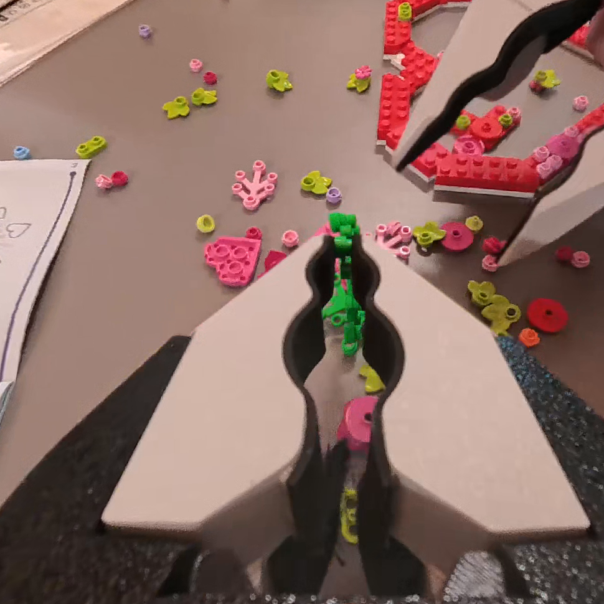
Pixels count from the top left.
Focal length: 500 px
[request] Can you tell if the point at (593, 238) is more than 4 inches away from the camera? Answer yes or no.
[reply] Yes.
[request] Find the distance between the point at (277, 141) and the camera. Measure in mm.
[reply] ~269 millimeters.
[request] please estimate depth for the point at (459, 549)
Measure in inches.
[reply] ~2.6 inches.
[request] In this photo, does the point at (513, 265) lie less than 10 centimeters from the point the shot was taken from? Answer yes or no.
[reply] No.
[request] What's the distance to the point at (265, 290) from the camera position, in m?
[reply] ~0.109 meters.
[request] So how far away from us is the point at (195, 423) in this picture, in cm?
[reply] ~8.0 centimeters.
